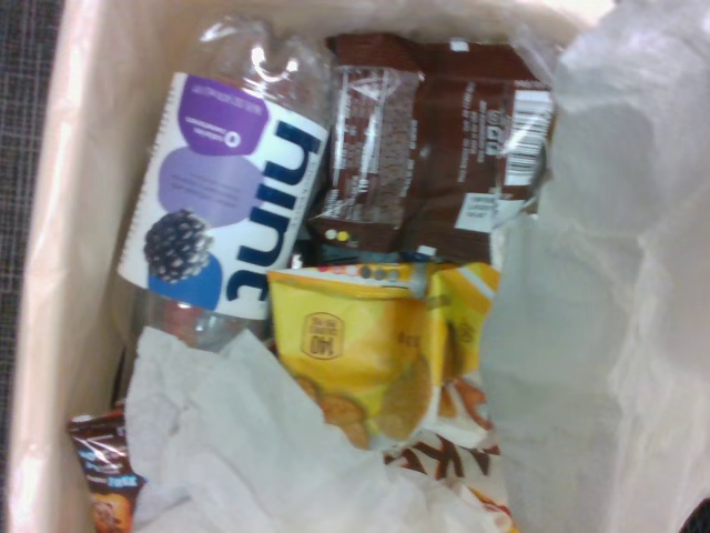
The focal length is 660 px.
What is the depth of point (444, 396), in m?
0.279
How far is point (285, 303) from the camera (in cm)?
28.3
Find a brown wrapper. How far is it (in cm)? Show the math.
Pixel: (442, 124)
Edge pixels: (420, 250), (447, 43)
Span in the image = √((447 − 420)² + (250 − 43)²) = 209 px
Actual span ≈ 9.2 cm
Distance from the camera = focal length × actual span / span in the image = 660 × 9.2 / 209 = 29.1 cm
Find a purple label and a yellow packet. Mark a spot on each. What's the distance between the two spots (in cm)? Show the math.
Purple label: pixel (223, 119), depth ≈ 27.0 cm
Yellow packet: pixel (351, 322), depth ≈ 28.7 cm
Difference in the image plane ≈ 9.8 cm
Depth difference = 28.7 − 27.0 = 1.7 cm
Straight-line distance = √(difference in the image plane² + depth difference²) = √(9.8² + 1.7²) = 9.9 cm
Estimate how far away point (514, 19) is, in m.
0.266
